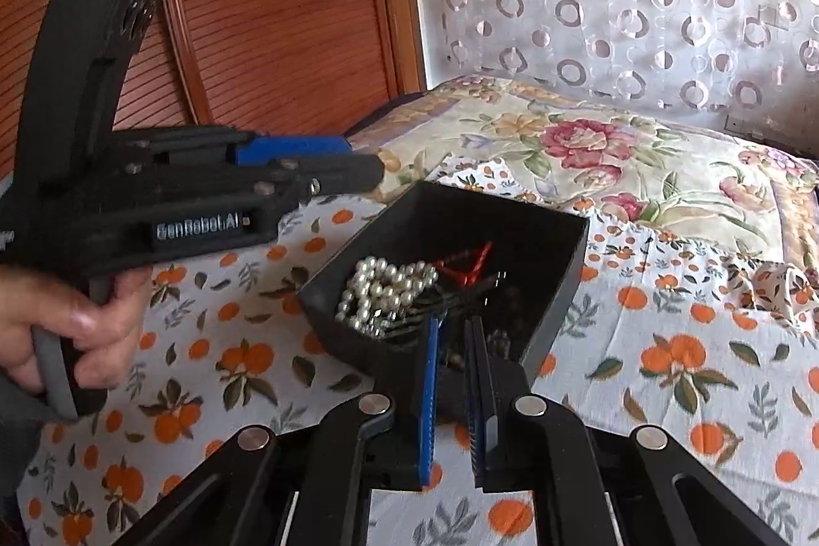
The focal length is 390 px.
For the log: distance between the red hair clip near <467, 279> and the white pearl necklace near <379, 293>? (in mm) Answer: 55
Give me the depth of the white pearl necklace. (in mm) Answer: 232
